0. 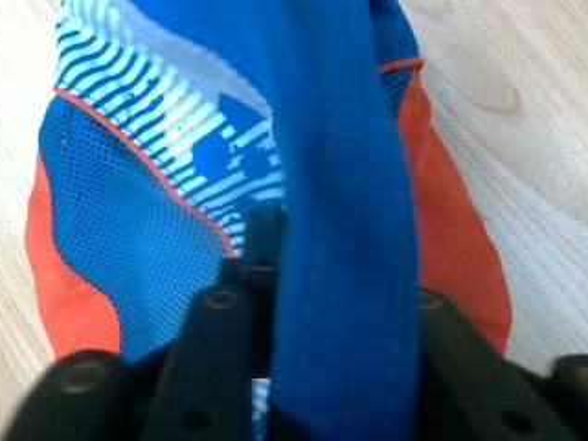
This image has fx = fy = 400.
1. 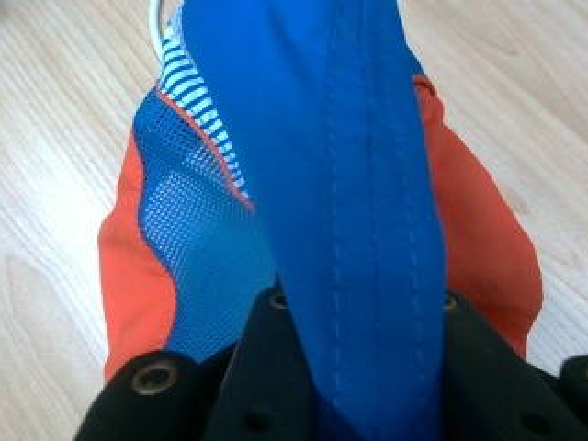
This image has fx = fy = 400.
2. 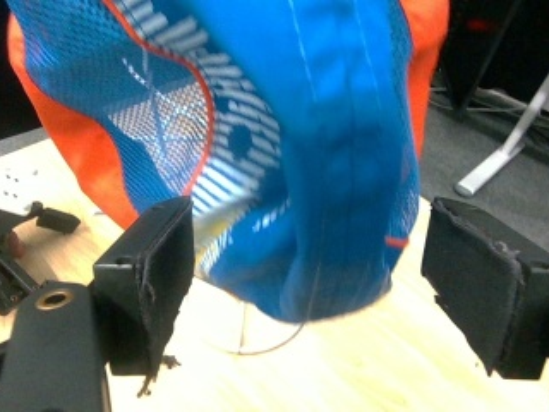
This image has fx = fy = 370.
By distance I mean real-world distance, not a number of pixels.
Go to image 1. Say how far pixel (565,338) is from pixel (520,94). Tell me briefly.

roughly 13.0 centimeters

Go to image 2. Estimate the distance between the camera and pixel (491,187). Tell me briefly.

Its depth is about 157.0 centimeters.

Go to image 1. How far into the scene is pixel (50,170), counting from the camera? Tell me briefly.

22.1 centimeters, roughly.

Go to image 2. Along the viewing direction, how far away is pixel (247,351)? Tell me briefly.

Maybe 35.8 centimeters.

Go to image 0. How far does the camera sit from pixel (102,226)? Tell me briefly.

Close to 9.8 centimeters.

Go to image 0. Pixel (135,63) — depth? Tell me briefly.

Close to 8.3 centimeters.

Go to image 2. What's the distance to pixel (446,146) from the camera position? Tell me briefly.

Pixel (446,146) sits about 175.2 centimeters away.

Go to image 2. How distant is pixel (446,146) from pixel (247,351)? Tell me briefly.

Best guess: 167.8 centimeters.

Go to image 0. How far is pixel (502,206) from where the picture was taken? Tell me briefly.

14.8 centimeters.

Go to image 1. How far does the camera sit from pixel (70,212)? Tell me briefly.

Roughly 21.5 centimeters from the viewpoint.

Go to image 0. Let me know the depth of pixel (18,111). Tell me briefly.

I'd say 15.1 centimeters.

